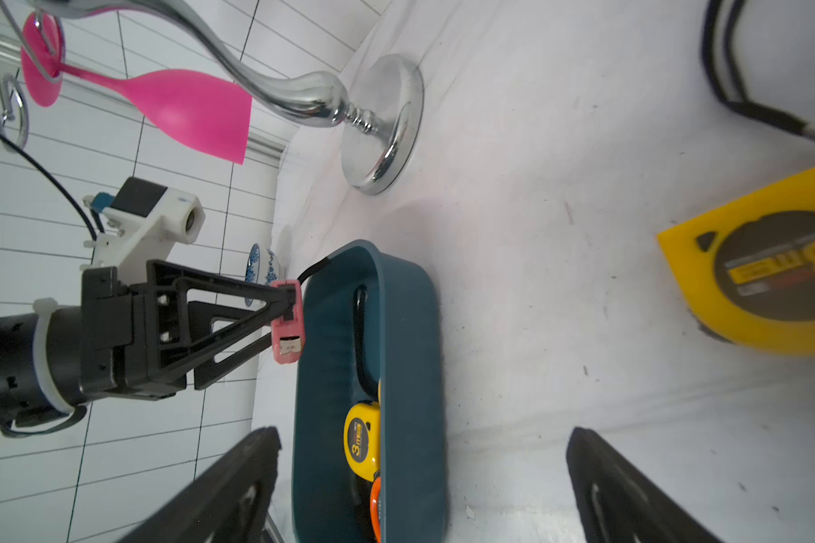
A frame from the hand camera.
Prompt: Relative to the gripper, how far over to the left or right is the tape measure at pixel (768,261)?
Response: 117 mm to the right.

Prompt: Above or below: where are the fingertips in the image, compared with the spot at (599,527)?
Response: Above.

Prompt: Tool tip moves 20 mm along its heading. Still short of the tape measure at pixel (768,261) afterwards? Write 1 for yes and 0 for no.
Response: 1

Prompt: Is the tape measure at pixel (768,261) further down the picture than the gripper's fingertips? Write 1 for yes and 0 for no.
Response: 0.

